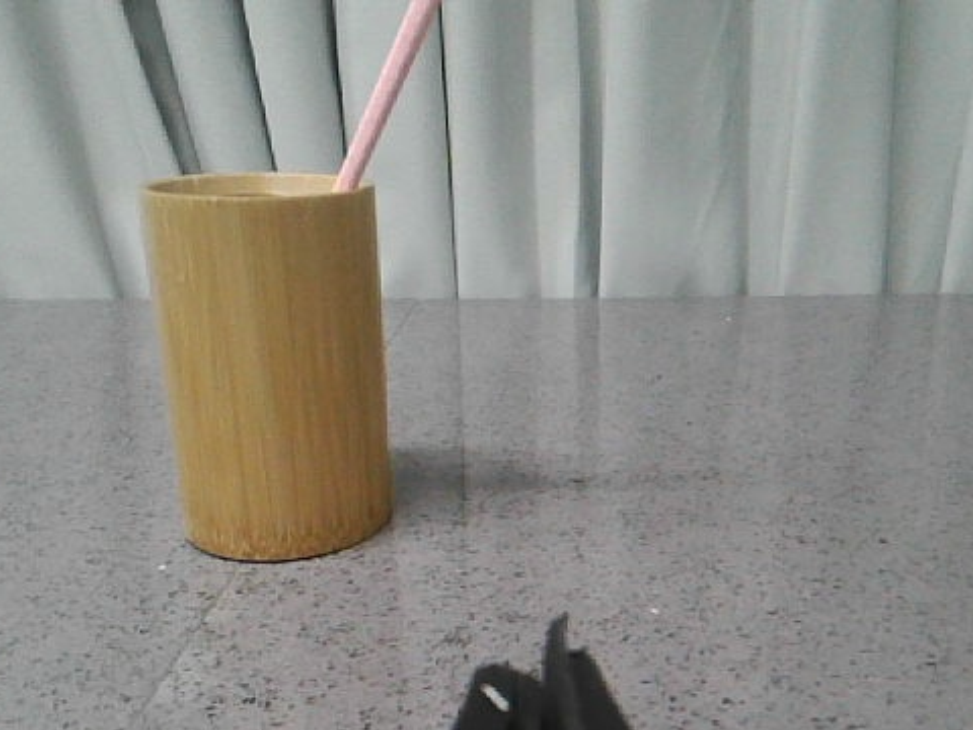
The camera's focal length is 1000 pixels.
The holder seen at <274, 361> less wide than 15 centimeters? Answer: yes
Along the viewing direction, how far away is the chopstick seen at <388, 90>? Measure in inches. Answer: About 12.9 inches from the camera.
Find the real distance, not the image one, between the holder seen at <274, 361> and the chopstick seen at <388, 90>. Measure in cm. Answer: About 9.7 centimeters apart.
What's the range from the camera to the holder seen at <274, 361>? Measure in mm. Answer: Maybe 337 millimeters.
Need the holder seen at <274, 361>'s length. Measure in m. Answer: I'd say 0.148 meters.
